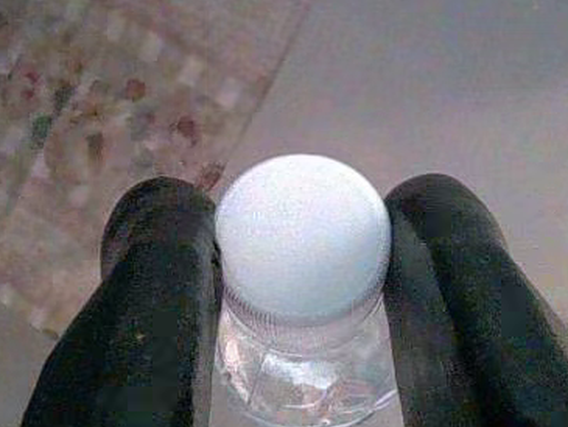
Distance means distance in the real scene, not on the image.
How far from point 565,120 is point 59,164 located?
526mm

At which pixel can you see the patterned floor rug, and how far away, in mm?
(122, 47), 670 mm

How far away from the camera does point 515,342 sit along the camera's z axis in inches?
2.46

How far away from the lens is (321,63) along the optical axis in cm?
62.6

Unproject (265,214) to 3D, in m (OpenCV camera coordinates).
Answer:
(-0.003, 0.000, 0.096)

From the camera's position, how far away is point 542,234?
0.60 metres

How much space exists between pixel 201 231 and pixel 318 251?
0.69 inches

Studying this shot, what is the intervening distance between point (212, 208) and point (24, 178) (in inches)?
27.01

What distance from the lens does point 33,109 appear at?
2.306ft

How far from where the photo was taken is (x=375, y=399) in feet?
0.37

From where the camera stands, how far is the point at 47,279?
73.2cm

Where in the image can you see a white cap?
(302, 267)

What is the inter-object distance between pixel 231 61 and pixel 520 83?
0.923ft

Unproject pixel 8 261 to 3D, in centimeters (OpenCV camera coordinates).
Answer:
(-32.7, 5.6, 74.1)

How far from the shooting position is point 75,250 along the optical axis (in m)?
0.72

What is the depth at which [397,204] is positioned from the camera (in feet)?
0.32

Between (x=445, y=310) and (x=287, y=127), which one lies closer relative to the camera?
(x=445, y=310)

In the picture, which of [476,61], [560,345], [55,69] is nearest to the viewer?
[560,345]

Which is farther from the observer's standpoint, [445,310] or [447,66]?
[447,66]
